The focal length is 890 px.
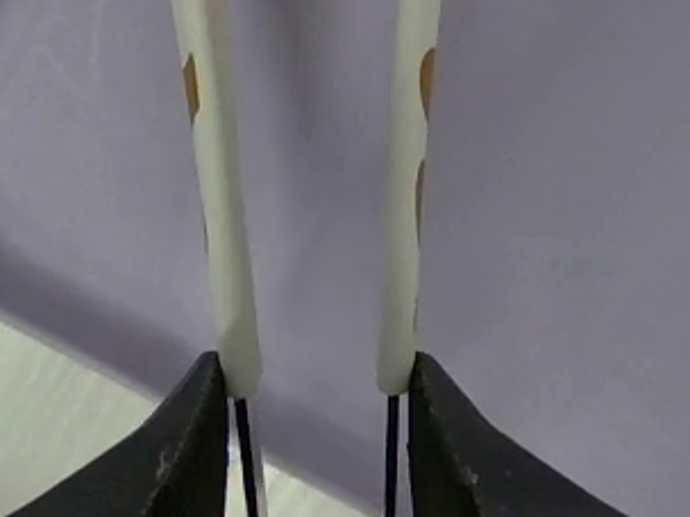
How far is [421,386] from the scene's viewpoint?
129 mm

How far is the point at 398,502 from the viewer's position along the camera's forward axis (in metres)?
0.198

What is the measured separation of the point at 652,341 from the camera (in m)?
0.188

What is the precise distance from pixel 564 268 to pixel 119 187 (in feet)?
0.299

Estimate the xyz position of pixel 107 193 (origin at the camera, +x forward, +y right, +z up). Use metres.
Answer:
(0.174, -0.047, 0.013)

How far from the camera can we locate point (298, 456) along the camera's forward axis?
0.187 metres

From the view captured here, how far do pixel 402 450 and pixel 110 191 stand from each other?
3.28 inches

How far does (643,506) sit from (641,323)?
4.5cm

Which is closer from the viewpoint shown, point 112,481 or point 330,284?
point 112,481

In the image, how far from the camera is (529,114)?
0.563 feet

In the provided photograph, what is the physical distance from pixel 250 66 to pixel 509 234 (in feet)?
0.200

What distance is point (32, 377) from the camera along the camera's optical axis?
0.189m

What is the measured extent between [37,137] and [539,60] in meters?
0.097

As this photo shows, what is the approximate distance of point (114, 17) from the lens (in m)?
0.163

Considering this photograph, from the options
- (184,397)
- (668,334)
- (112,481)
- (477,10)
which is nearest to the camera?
(112,481)

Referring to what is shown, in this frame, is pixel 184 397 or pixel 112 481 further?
pixel 184 397

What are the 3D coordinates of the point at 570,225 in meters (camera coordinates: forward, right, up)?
(0.179, 0.045, 0.007)

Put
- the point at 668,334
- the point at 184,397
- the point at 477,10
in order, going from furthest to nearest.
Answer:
the point at 668,334
the point at 477,10
the point at 184,397

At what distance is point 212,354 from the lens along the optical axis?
14.7 cm

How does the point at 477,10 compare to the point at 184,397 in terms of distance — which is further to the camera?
the point at 477,10

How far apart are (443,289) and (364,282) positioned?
1.6 cm

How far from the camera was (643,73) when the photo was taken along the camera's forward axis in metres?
0.169

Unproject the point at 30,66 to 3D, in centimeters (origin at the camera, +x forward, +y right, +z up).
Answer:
(16.5, -5.9, 3.6)
